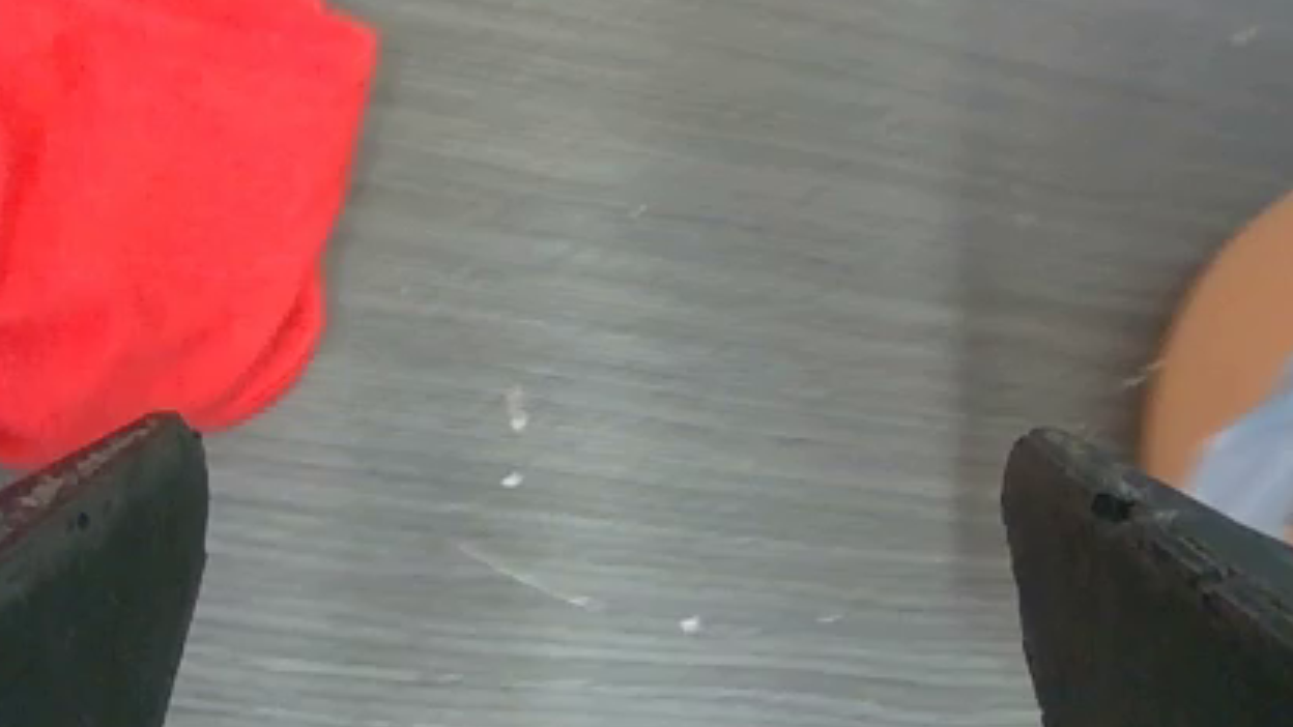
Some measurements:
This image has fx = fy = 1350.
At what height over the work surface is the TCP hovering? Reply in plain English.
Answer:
To bring its tips level with the work surface, the hand must descend 17.7cm.
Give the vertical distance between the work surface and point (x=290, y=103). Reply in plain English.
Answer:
Relative to the work surface, the height of point (x=290, y=103) is 3.2cm.
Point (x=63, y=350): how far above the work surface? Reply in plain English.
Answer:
Measured up from the work surface, point (x=63, y=350) is at 3.7cm.
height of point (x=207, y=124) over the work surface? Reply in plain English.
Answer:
Point (x=207, y=124) is 3.3cm above the work surface.
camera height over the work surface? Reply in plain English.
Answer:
The camera is 32.0cm above the work surface.
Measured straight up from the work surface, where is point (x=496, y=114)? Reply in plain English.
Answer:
Measured up from the work surface, point (x=496, y=114) is at 0.0cm.
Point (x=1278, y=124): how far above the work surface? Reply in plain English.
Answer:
Point (x=1278, y=124) is 0.0cm above the work surface.
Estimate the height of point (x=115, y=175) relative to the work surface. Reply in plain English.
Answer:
Point (x=115, y=175) is 3.6cm above the work surface.
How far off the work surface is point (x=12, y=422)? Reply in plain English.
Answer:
Relative to the work surface, the height of point (x=12, y=422) is 3.3cm.
